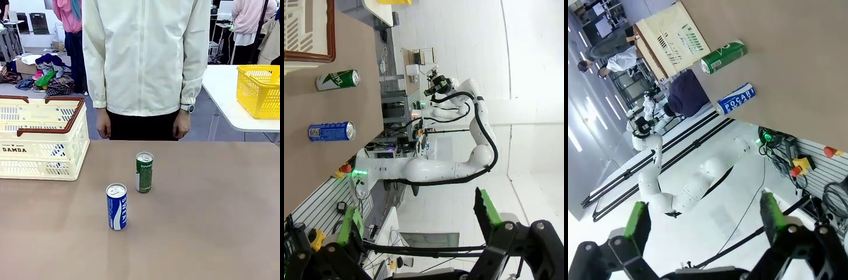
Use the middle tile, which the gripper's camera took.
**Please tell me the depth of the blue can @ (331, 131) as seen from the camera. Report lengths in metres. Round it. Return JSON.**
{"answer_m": 0.53}

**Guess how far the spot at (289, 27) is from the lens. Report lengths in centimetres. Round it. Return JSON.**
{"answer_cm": 32}

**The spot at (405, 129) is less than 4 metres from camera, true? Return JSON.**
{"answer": true}

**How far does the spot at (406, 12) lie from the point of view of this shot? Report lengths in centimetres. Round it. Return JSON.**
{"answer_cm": 394}

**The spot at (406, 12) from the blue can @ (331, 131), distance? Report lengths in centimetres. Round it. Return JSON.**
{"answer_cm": 434}

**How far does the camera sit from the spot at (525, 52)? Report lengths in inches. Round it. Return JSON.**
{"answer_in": 146}

